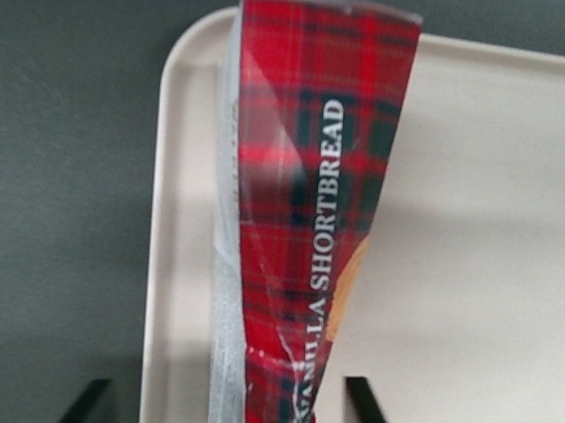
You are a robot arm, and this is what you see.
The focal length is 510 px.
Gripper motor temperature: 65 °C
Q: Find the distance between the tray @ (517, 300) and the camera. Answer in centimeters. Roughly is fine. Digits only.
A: 25
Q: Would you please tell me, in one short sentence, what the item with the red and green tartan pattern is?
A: It is a package of vanilla shortbread.
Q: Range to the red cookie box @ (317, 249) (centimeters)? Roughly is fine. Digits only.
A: 12
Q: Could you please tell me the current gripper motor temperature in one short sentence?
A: The gripper motor temperature is 65 °C.
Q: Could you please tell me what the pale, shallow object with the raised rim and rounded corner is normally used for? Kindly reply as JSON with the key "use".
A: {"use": "holding or carrying items"}
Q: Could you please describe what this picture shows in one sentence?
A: A tartan-patterned package labelled vanilla shortbread lies on a pale tray on a dark surface, with the dark tips of a gripper at the bottom edge.
